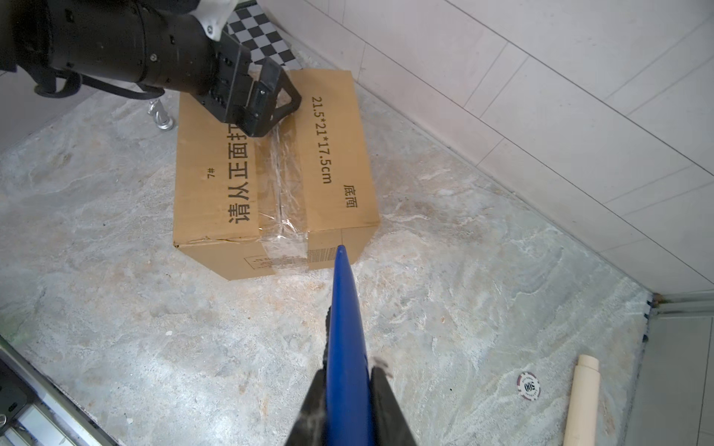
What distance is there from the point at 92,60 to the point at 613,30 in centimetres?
54.1

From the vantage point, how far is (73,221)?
1.348ft

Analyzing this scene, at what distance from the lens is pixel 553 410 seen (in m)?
0.418

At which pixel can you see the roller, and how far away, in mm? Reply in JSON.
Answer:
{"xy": [581, 401], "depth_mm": 403}

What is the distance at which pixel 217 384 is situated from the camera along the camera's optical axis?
370 millimetres

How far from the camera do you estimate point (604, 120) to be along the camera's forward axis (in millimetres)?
382

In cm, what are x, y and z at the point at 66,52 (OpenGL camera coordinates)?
(-16.6, 10.7, -15.1)

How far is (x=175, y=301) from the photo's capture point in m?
0.395

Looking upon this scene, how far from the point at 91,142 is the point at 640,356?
3.530 feet

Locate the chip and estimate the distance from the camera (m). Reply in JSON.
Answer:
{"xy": [527, 385], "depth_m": 0.422}

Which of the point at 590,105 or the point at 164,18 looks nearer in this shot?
the point at 164,18

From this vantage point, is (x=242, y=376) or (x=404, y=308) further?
(x=404, y=308)

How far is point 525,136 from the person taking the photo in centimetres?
46.5

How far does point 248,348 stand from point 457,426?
13.71 inches

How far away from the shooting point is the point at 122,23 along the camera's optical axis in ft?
0.534

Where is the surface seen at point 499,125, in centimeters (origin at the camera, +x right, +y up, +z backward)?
(29.8, 20.7, -48.0)

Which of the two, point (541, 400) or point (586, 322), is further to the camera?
point (586, 322)

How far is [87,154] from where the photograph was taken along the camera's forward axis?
0.447 meters

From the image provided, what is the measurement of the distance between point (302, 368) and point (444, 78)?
545mm
